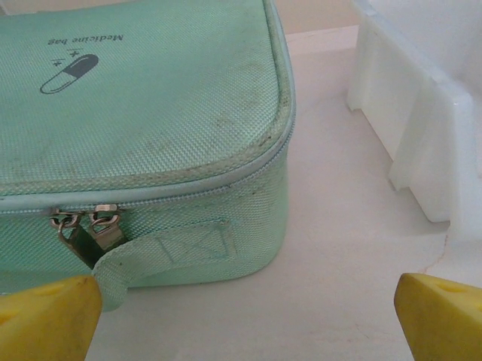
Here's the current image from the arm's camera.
**How far should I advance the hand so its fingertips are level with the mint-green zippered pouch located at x=151, y=113? Round it. Don't use digits.**
six centimetres

**is the gripper right of the mint-green zippered pouch located at x=151, y=113
Answer yes or no.**
yes

**How big a vertical shift, in the gripper's frame, aims the gripper at the mint-green zippered pouch located at x=151, y=113? Round it. Don't use digits.**
up by four centimetres

